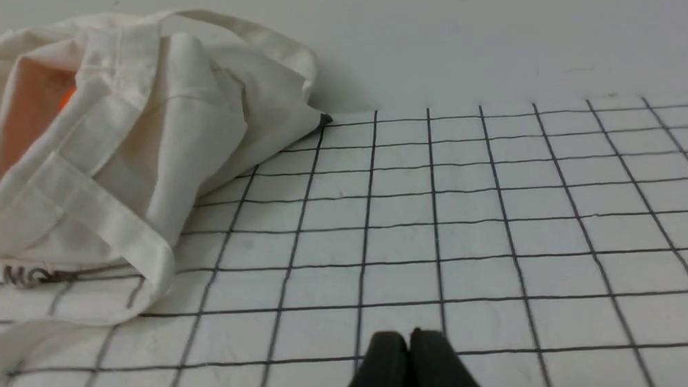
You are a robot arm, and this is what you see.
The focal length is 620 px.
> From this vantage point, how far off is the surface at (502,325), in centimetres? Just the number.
33.6
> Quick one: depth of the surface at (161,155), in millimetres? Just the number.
419
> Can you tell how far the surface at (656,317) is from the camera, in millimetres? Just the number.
324
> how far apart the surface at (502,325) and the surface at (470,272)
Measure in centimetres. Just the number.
5.0
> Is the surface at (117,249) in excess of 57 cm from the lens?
no
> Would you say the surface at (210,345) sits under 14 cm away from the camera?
no
